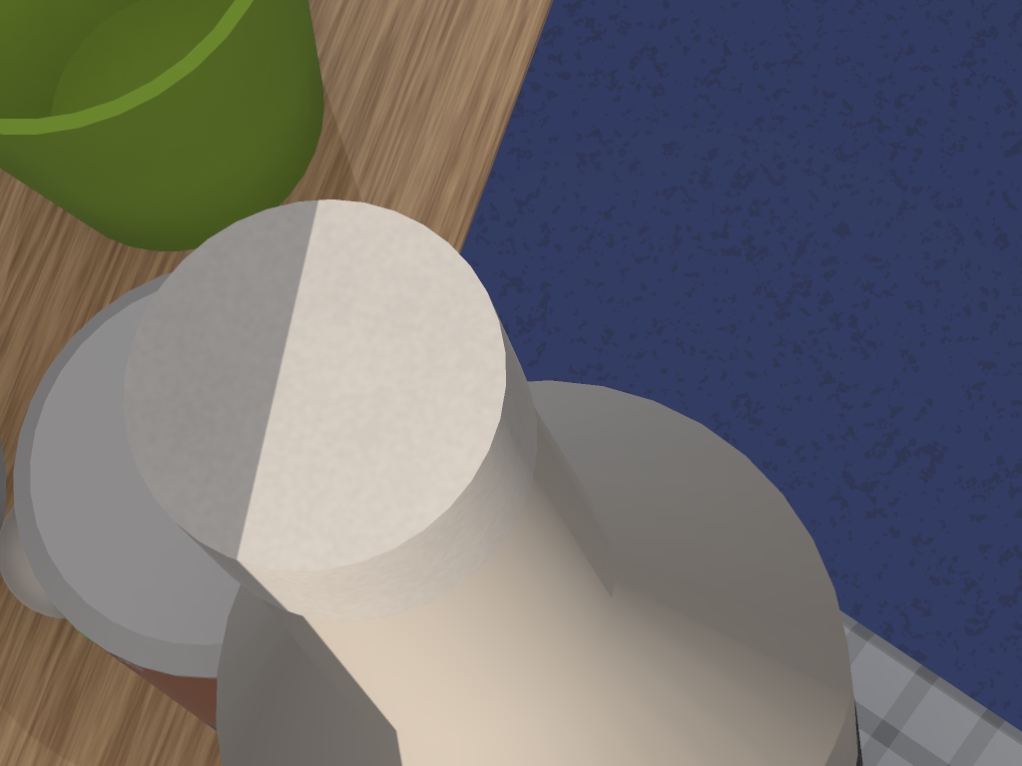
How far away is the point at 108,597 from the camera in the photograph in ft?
1.255

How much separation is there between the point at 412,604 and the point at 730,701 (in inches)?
3.02

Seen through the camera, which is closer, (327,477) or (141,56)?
(327,477)

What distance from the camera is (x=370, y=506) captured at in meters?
0.193

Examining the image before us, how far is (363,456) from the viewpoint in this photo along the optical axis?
19.5 centimetres

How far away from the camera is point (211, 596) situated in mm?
380

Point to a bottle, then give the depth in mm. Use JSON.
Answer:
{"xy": [463, 527], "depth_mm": 198}

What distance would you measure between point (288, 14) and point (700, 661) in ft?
0.773

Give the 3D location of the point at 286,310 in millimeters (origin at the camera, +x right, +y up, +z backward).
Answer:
(-17, 6, -199)

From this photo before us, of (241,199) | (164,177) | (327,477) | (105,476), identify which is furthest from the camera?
(241,199)

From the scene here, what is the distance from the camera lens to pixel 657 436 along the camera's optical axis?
29.3 centimetres

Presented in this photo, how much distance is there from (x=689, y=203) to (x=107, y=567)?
2.921 feet

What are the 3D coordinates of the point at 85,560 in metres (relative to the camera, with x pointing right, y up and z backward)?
(-0.064, -0.026, -0.385)

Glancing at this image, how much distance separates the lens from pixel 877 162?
124.7cm

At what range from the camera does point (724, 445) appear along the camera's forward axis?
0.308 m

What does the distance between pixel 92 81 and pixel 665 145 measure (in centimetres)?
74.2

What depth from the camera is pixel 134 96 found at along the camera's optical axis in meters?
0.445
